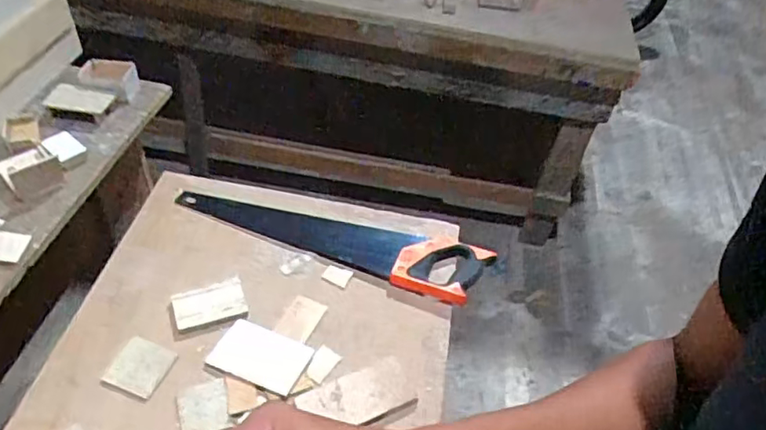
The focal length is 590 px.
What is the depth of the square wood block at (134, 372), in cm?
79.7
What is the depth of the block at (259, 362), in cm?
81.8
